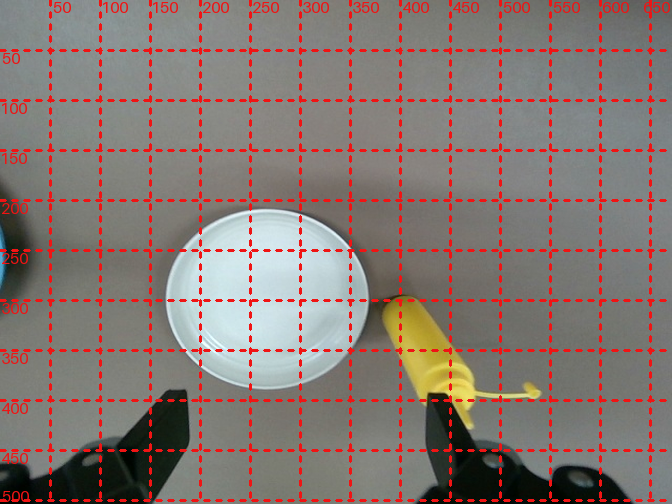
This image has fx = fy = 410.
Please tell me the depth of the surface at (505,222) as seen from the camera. about 44.2 centimeters
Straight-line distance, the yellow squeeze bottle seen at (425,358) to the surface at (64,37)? about 40.1 centimeters
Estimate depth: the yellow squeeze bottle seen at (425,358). about 34.3 centimeters
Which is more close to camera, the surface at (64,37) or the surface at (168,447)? the surface at (168,447)
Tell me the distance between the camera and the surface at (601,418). about 56.0 centimeters
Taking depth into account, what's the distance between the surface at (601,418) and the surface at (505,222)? about 34.2 centimeters
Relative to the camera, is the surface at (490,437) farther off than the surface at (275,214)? yes
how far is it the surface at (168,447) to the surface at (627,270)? about 53.8 centimeters
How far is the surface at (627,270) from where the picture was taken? about 48.5 centimeters
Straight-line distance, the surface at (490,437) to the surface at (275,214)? about 41.8 centimeters
